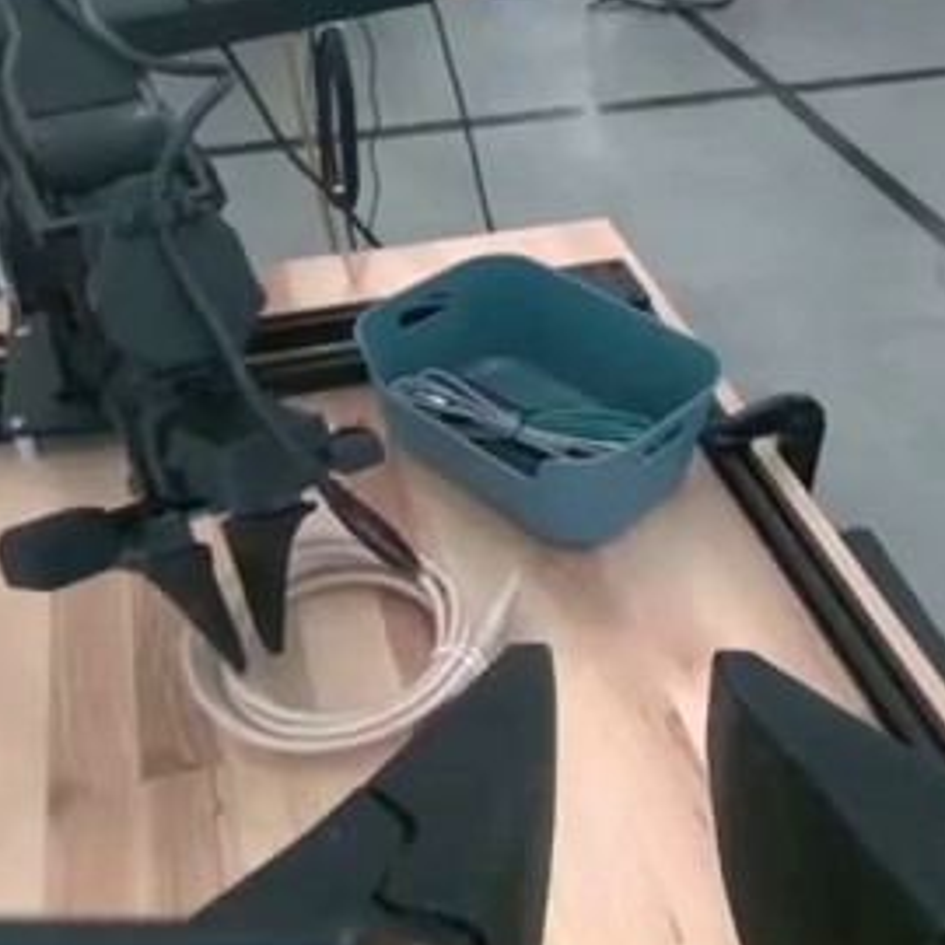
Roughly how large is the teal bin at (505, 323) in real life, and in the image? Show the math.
Real size: about 22.4 cm
Edge pixels: (368, 309), (685, 473)
Size in the image = sqrt((685 - 368)^2 + (473 - 309)^2) = 357 px
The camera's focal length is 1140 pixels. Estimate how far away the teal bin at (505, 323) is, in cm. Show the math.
Depth = focal length * real size / size in the image = 1140 * 22.4 / 357 = 71.5 cm
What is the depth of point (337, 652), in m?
0.60
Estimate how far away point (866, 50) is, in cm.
372.9
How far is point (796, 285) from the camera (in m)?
2.62
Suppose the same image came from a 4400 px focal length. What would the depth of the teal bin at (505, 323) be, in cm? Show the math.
Depth = focal length * real size / size in the image = 4400 * 22.4 / 357 = 276.1 cm
